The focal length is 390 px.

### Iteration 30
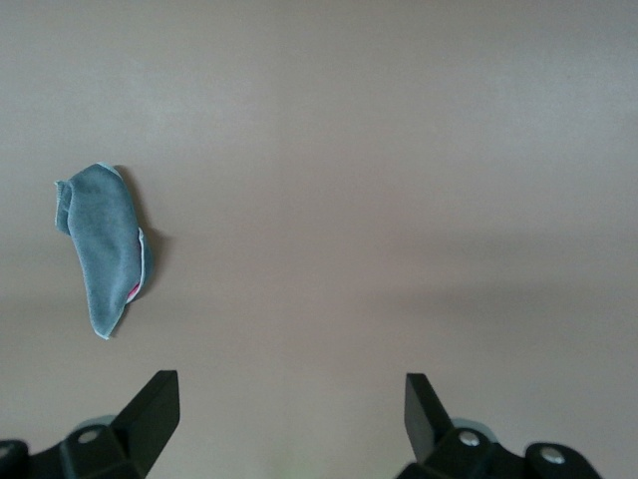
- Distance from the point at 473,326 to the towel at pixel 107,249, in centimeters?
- 54.3 cm

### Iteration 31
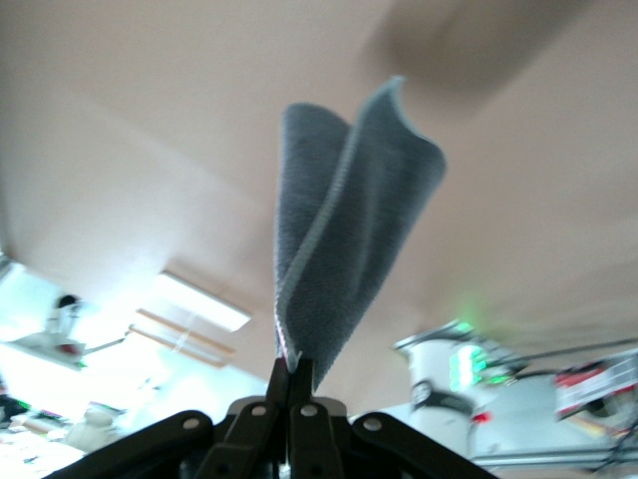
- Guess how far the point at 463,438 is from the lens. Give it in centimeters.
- 67.4 cm
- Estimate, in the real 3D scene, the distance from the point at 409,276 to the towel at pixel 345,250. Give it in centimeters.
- 54.7 cm
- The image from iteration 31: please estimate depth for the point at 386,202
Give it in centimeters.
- 18.3 cm
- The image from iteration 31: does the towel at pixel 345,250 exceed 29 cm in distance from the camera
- no
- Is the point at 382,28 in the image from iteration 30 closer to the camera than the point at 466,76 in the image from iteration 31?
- no
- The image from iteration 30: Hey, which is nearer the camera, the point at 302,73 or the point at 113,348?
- the point at 302,73
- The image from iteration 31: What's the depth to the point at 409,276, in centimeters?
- 69.0 cm
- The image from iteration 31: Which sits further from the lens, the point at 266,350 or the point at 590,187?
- the point at 266,350
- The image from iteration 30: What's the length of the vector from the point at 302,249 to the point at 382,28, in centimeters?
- 31.3 cm
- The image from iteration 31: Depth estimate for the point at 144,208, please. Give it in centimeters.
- 73.7 cm
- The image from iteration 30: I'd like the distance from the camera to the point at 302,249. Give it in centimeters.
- 55.7 cm
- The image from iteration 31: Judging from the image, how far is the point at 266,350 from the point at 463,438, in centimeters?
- 58.9 cm
